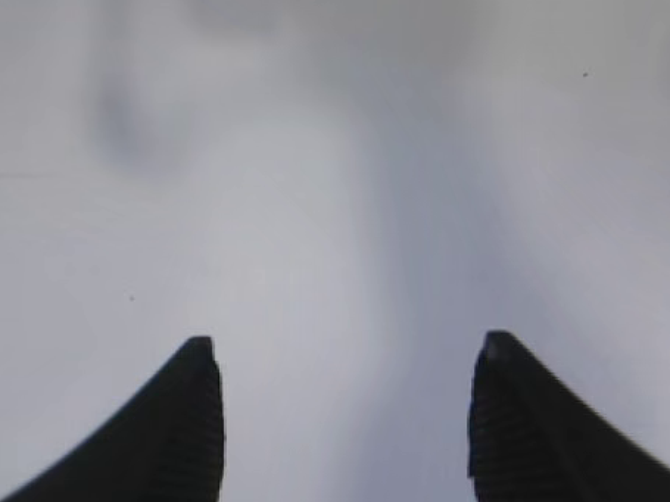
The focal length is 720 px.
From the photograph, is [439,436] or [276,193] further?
[439,436]

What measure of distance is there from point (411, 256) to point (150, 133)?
11.1 cm

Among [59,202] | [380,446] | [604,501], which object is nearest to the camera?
[604,501]

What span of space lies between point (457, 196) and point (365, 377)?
0.084 meters

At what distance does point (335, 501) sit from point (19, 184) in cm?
18.1

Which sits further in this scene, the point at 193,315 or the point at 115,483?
the point at 193,315

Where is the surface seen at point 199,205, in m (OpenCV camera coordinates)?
(-0.052, -0.018, 0.278)

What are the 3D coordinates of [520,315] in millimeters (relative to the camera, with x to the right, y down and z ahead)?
(76, 26, 297)

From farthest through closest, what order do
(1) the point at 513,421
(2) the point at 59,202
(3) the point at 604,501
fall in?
(2) the point at 59,202
(1) the point at 513,421
(3) the point at 604,501

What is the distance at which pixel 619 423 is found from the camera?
1.025 feet

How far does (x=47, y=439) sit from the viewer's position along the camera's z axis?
301 mm

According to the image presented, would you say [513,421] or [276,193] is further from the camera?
[276,193]

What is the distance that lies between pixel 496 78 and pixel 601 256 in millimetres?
85

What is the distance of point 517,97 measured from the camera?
10.74 inches

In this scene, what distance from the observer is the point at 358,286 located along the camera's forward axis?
0.952ft

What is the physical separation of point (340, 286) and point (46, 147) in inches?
4.83

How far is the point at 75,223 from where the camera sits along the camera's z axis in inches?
10.92

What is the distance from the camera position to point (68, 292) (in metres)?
0.285

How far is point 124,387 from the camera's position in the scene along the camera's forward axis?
0.297 metres

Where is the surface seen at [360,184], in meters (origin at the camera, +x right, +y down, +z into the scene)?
(0.010, -0.026, 0.279)

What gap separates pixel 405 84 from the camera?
0.884 ft

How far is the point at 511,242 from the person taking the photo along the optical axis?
288 mm

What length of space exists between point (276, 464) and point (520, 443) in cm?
22.9
